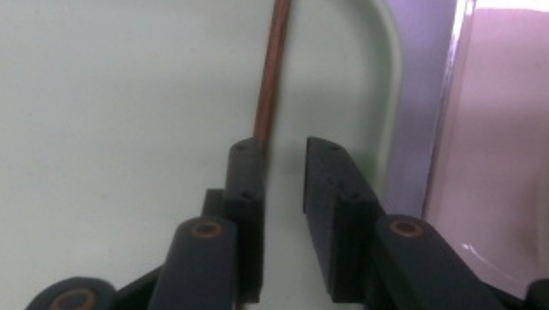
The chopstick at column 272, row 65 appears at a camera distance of eleven centimetres.
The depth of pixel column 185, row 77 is twelve centimetres.
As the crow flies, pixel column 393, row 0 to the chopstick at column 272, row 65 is four centimetres.
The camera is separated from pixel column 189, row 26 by twelve centimetres.
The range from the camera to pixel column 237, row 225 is seven centimetres.
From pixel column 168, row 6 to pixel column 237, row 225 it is eight centimetres.
